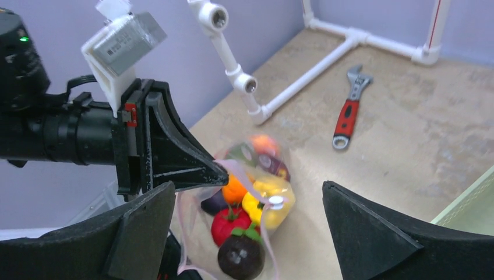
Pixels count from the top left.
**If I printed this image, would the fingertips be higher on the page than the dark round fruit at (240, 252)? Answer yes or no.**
Yes.

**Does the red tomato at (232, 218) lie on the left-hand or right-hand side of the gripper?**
Left.

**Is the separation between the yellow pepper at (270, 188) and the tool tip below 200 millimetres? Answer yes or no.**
No.

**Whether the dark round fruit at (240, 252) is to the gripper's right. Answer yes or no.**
No.

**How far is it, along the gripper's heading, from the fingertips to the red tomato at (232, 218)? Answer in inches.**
4.1 inches.

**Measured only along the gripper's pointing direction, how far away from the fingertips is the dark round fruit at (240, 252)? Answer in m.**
0.038 metres.

